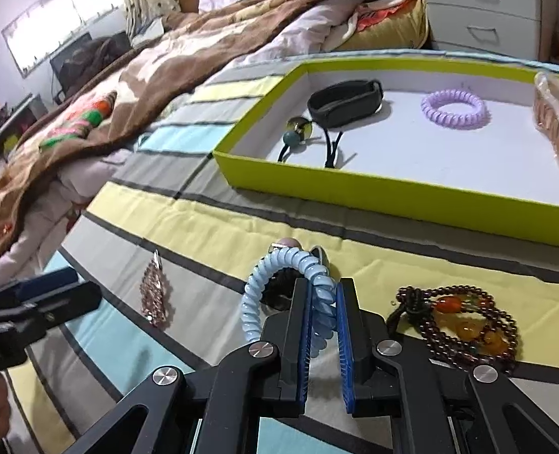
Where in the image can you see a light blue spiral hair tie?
(272, 276)

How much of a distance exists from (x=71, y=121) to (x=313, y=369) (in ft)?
3.21

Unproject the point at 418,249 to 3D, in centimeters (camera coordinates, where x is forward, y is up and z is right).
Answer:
(15.2, -1.3, 7.3)

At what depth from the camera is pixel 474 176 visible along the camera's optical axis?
163mm

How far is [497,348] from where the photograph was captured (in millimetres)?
100

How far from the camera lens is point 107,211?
0.968ft

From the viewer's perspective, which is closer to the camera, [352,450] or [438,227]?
[352,450]

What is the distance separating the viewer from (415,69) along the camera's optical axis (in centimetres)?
22.6

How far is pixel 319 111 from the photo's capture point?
0.23 meters

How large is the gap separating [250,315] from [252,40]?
0.84 metres

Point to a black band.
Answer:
[346, 101]

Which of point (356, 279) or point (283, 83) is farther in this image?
point (283, 83)

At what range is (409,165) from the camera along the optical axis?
7.41 inches

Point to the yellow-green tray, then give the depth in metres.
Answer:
(424, 200), 0.144 metres

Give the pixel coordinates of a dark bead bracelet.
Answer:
(463,323)

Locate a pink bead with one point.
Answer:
(287, 243)

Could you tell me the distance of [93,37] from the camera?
191.0cm

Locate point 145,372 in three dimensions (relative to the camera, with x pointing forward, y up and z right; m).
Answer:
(0.162, -0.088, -0.084)

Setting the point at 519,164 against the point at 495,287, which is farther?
the point at 519,164

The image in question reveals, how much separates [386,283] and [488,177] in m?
0.10

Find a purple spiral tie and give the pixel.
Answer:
[454, 109]

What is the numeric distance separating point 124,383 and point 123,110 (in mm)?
721

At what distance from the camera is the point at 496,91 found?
195mm
